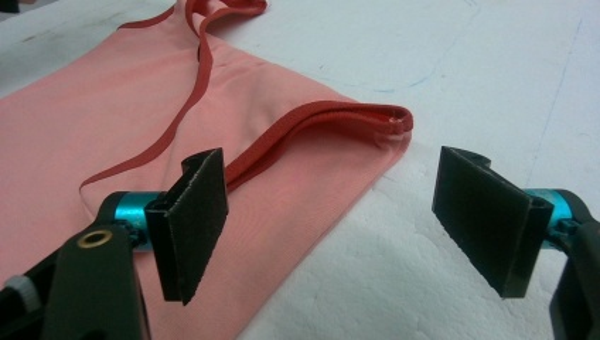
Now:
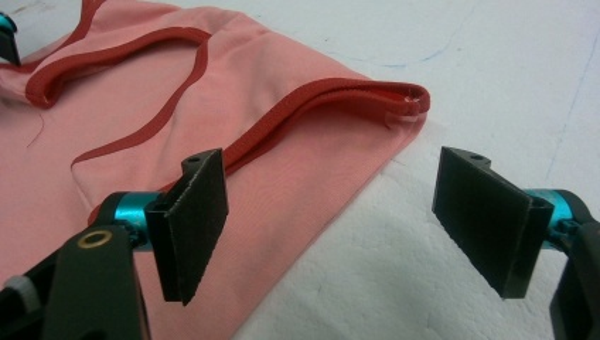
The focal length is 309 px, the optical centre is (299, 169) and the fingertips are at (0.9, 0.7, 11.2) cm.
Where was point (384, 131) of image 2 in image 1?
[374, 149]
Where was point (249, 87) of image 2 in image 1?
[246, 111]
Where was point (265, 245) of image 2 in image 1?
[264, 255]
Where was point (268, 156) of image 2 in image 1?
[265, 174]
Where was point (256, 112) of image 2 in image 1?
[252, 134]
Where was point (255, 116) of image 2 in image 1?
[251, 138]
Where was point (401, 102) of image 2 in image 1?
[386, 122]
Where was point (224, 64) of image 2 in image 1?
[222, 91]
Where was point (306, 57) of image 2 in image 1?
[300, 83]
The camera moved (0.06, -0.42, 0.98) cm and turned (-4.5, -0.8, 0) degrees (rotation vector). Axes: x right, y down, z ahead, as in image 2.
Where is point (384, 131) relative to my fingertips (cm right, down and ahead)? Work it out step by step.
In image 1: (374, 149)
Lens distortion: small
Without the rotation = (374, 149) rotated by (4.5, 0.8, 0) degrees = (379, 124)
Disparity in y = 124 − 131 = -7 px, too small to triangulate
Estimated depth ≈ 15.3 cm
Right of the camera = (x − centre x) × depth / focal length = (384 − 299) × 15.3 / 309 = 4.2 cm
Down from the camera = (y − centre y) × depth / focal length = (131 − 169) × 15.3 / 309 = -1.9 cm
Offset = (right, down, depth) − fingertips = (4.2, -1.9, 15.3) − (0.9, 0.7, 11.2) = (3.3, -2.6, 4.1) cm
Would closing now pinch that exact spot? no
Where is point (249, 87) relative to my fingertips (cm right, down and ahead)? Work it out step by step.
In image 1: (246, 111)
Lens distortion: small
Without the rotation = (246, 111) rotated by (4.5, 0.8, 0) degrees = (250, 86)
Disparity in x = 250 − 249 = 1 px, too small to triangulate
Estimated depth ≈ 18.1 cm
Right of the camera = (x − centre x) × depth / focal length = (249 − 299) × 18.1 / 309 = -2.9 cm
Down from the camera = (y − centre y) × depth / focal length = (87 − 169) × 18.1 / 309 = -4.8 cm
Offset = (right, down, depth) − fingertips = (-2.9, -4.8, 18.1) − (0.9, 0.7, 11.2) = (-3.8, -5.5, 6.9) cm
Would closing now pinch that exact spot? no
